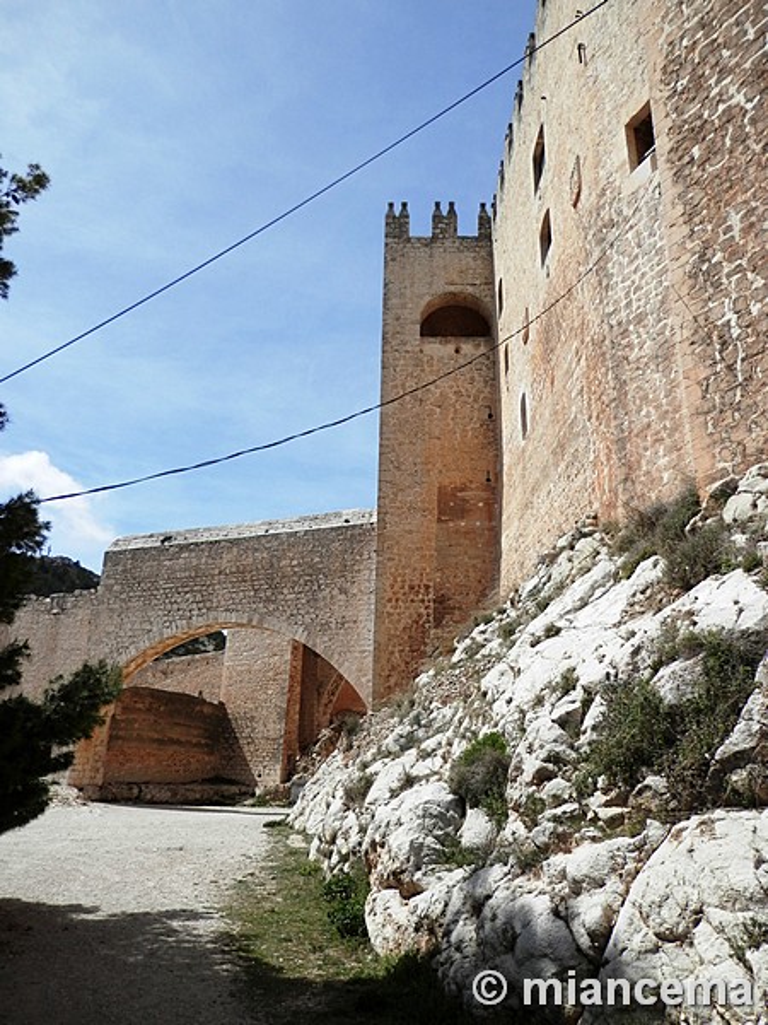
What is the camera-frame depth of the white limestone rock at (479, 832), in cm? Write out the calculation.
Edge pixels: (477, 808), (477, 851)
True span parallel to the image plane ≈ 31.9 cm
Apparent span = 851 - 808 = 43 px
Focal length ≈ 740 px
Depth = focal length · true span / apparent span = 740 · 31.9 / 43 = 549.0 cm
